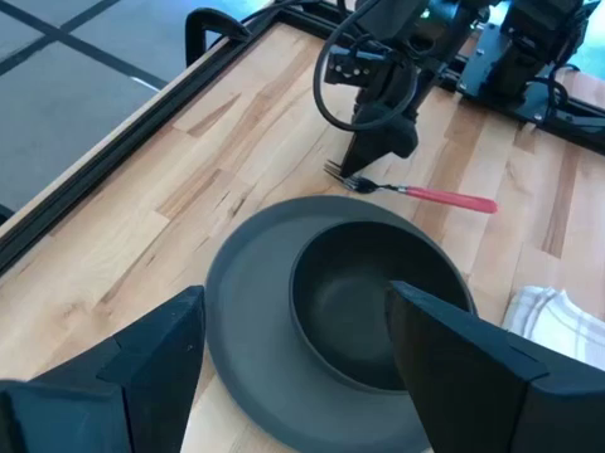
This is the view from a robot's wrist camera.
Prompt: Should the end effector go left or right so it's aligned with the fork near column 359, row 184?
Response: That's right.

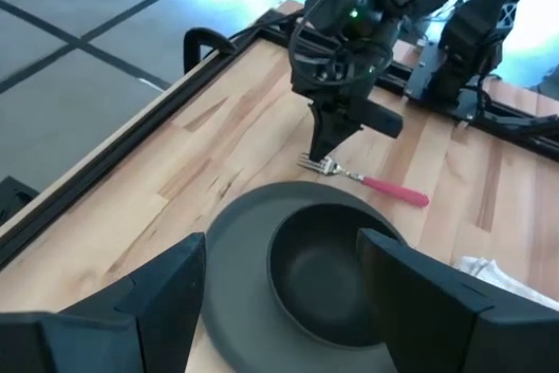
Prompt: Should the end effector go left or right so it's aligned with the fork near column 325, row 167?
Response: That's right.

